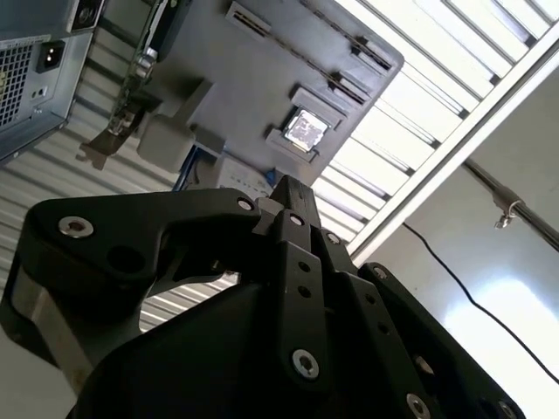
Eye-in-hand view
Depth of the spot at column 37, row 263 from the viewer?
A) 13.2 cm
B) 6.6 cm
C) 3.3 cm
B
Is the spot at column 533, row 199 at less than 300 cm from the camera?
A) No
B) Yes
B
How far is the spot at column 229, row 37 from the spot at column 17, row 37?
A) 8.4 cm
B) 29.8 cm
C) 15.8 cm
C
